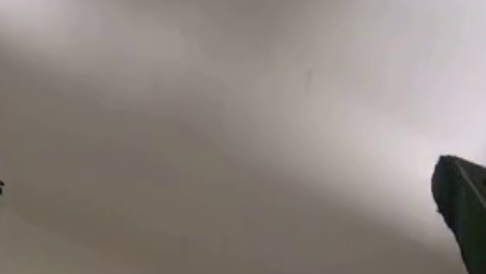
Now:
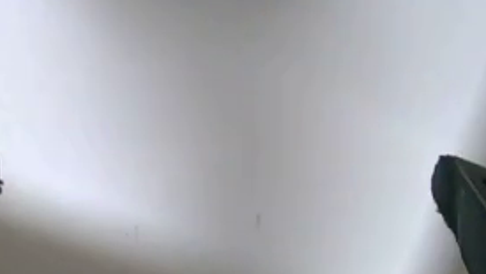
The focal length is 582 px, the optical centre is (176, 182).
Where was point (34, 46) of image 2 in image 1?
out of view
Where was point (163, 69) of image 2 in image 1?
out of view
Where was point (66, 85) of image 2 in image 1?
out of view
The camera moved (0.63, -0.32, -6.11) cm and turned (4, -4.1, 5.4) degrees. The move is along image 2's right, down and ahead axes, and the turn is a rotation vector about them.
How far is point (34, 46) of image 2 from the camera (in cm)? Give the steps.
In image 1: out of view, so can't triangulate
Depth by eye: about 32.6 cm
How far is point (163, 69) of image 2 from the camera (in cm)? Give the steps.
In image 1: out of view, so can't triangulate
Depth by eye: about 33.0 cm
